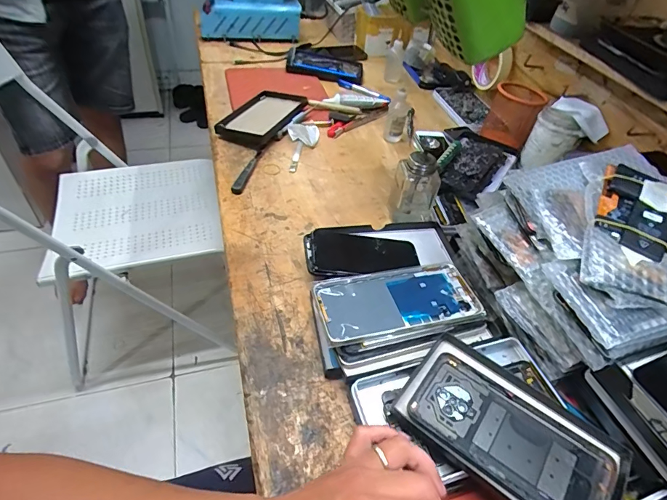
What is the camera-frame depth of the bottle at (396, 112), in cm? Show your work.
Edge pixels: (404, 89), (390, 143)
Physical size across the line of sight ≈ 10.0 cm
Size in pixels = √((404 - 390)² + (143 - 89)²) = 56 px
Focal length ≈ 400 px
Depth = focal length · physical size / size in pixels = 400 · 10.0 / 56 = 71.4 cm
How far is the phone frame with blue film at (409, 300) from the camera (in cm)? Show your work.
Edge pixels: (318, 315), (470, 288)
Physical size across the line of sight ≈ 16.4 cm
Size in pixels = √((470 - 318)² + (315 - 288)²) = 154 px
Depth = focal length · physical size / size in pixels = 400 · 16.4 / 154 = 42.6 cm
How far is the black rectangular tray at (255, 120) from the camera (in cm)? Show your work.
Edge pixels: (215, 132), (307, 98)
Physical size across the line of sight ≈ 18.1 cm
Size in pixels = √((307 - 215)² + (132 - 98)²) = 98 px
Depth = focal length · physical size / size in pixels = 400 · 18.1 / 98 = 73.9 cm
